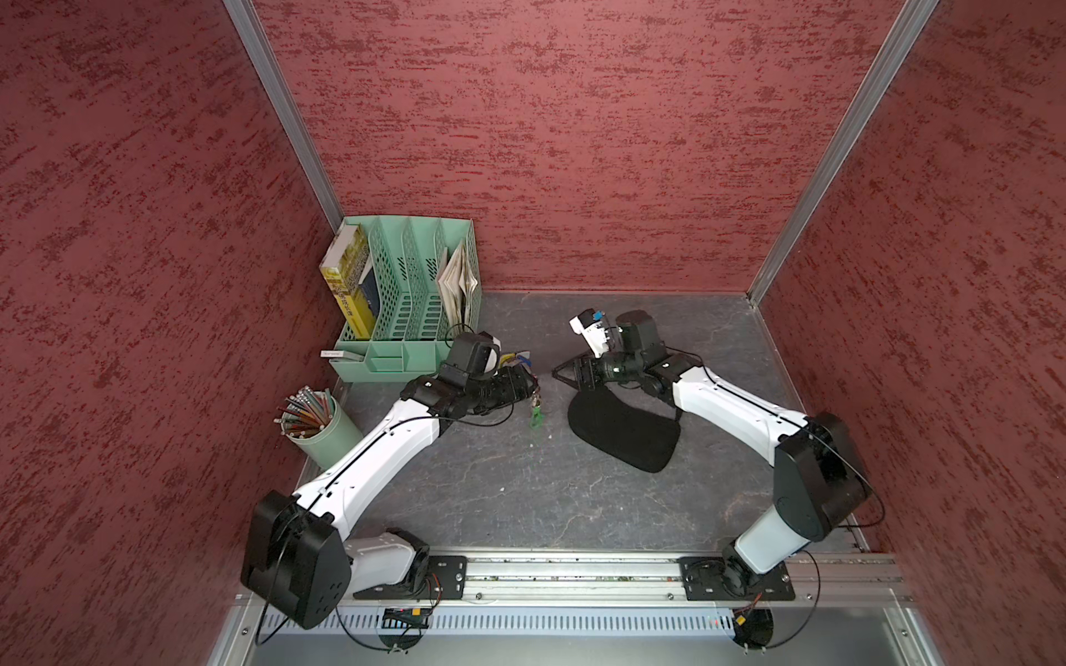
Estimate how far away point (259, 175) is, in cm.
78.2
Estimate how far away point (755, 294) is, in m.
1.248
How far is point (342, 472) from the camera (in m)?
0.456
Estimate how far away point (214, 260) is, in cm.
68.1
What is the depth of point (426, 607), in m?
0.726
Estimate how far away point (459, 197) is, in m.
1.016
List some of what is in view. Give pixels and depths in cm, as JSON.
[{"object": "pencils bundle in cup", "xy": [303, 412], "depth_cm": 82.5}, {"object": "yellow book", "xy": [343, 263], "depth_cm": 92.9}]
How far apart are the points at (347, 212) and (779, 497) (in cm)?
110.7
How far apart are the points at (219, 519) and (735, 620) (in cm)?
92.9
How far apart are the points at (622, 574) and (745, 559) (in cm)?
23.7
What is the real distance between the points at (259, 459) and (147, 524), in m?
0.220
